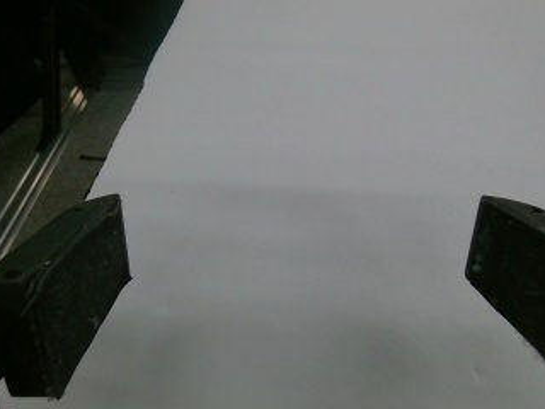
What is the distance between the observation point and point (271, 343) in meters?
0.121

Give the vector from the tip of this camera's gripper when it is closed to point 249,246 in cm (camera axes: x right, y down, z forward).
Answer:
(-1.5, 1.0, 3.2)

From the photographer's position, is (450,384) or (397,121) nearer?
(450,384)

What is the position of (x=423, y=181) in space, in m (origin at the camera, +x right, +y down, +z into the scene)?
(0.067, -0.010, 0.166)

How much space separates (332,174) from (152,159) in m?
0.085

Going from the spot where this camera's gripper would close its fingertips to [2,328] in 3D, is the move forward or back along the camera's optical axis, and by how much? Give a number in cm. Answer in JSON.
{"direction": "back", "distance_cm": 5.2}

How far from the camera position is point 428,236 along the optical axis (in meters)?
0.148

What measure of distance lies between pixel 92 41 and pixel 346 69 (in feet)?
3.830

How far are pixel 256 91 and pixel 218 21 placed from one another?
8.6 centimetres

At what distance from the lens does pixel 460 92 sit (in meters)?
0.207

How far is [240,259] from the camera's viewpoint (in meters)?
0.141

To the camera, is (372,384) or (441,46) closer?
(372,384)

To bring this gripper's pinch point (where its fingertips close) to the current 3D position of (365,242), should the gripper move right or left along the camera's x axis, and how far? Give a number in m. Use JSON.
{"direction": "right", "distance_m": 0.030}

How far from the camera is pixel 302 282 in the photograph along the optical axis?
13.5 centimetres

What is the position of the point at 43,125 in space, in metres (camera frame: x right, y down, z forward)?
(-0.732, -0.253, 1.139)

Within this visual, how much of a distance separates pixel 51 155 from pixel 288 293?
46.77 inches

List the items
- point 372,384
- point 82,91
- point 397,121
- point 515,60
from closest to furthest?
point 372,384, point 397,121, point 515,60, point 82,91

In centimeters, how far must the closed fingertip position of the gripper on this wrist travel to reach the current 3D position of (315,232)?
3.8

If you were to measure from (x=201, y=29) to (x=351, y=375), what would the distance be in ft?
0.755

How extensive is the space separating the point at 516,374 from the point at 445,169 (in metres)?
0.087

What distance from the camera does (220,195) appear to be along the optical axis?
0.527ft

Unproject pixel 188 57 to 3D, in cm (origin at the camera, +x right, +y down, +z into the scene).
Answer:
(-5.3, -9.2, 22.8)

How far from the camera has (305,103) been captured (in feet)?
0.660

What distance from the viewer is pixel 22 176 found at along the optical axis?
3.373ft

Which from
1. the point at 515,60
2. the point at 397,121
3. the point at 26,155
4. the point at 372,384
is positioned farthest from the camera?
the point at 26,155

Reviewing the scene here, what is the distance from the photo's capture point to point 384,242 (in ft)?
0.478

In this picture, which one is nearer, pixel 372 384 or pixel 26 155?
pixel 372 384
